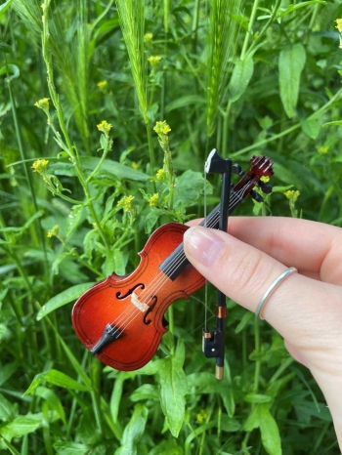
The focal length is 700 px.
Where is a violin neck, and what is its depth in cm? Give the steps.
Location: (179, 253)
Edge pixels: (165, 273), (236, 194)
Size in the image = sqrt((236 - 165)**2 + (273 - 194)**2) = 106 px
Real size ~ 3.7 cm
Depth = focal length * real size / size in the image = 700 * 3.7 / 106 = 24.4 cm
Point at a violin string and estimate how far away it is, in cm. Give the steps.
Location: (162, 278)
Edge pixels: (111, 333), (242, 188)
Size in the image = sqrt((242 - 111)**2 + (333 - 188)**2) = 195 px
Real size ~ 6.8 cm
Depth = focal length * real size / size in the image = 700 * 6.8 / 195 = 24.4 cm
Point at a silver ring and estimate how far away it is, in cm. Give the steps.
Location: (272, 290)
Edge pixels: (255, 316), (290, 267)
Size in the image = sqrt((290 - 255)**2 + (316 - 267)**2) = 60 px
Real size ~ 2.0 cm
Depth = focal length * real size / size in the image = 700 * 2.0 / 60 = 23.3 cm
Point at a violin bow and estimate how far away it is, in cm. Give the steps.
Location: (218, 332)
Edge pixels: (216, 377), (218, 152)
Size in the image = sqrt((218 - 216)**2 + (377 - 152)**2) = 225 px
Real size ~ 7.8 cm
Depth = focal length * real size / size in the image = 700 * 7.8 / 225 = 24.3 cm
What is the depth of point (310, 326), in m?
0.229
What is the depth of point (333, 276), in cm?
28.2
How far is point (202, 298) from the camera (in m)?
0.313
